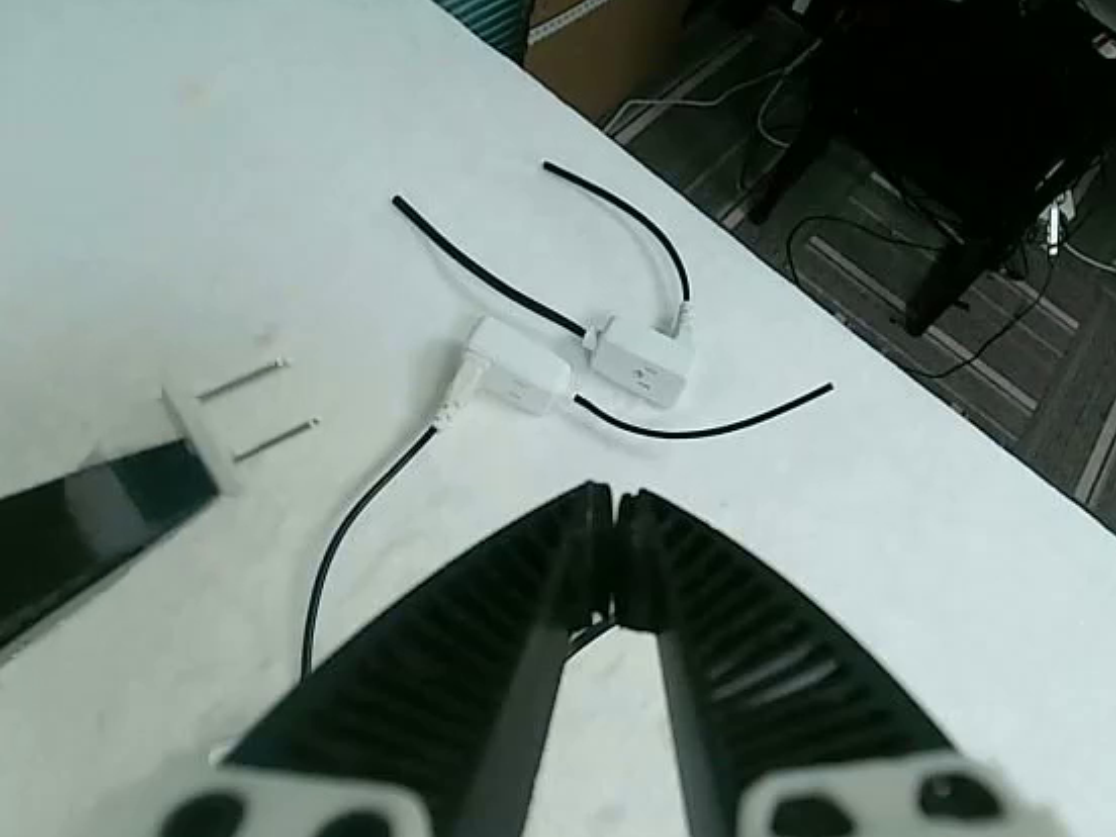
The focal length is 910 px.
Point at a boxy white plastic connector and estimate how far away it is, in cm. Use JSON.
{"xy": [649, 362], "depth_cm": 44.0}
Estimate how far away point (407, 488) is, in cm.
39.9
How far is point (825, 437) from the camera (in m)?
0.483
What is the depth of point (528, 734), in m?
0.106
